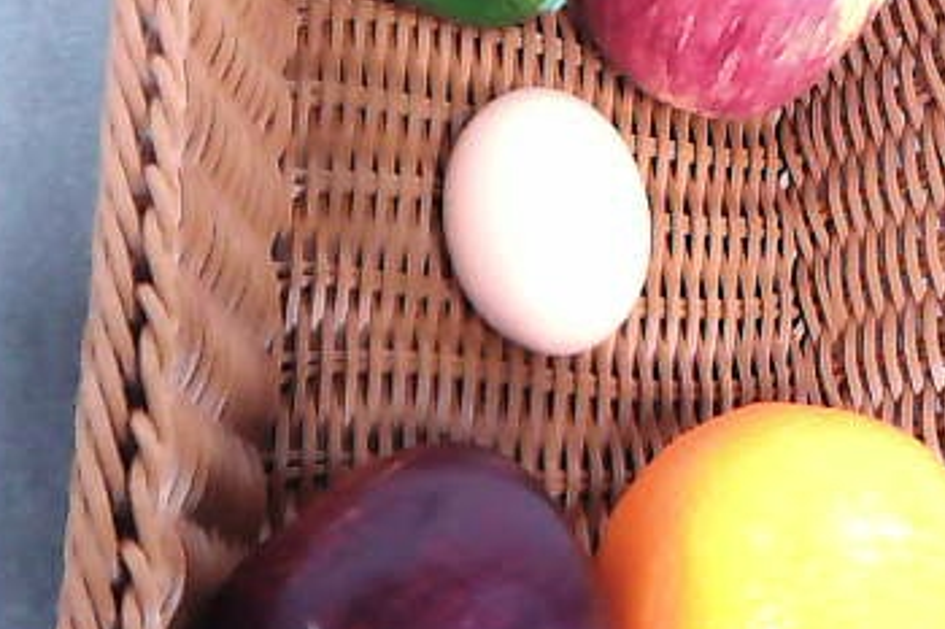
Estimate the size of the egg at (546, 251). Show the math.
True span ≈ 5.7 cm
Endpoints: (546, 90), (546, 352)
Span in the image = 352 - 90 = 262 px
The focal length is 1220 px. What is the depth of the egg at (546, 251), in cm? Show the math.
Depth = focal length * true span / span in the image = 1220 * 5.7 / 262 = 26.5 cm
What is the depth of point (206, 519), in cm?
21.1
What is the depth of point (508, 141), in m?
0.254
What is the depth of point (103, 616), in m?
0.180
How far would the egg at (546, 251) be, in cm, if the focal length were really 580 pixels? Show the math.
Depth = focal length * true span / span in the image = 580 * 5.7 / 262 = 12.6 cm
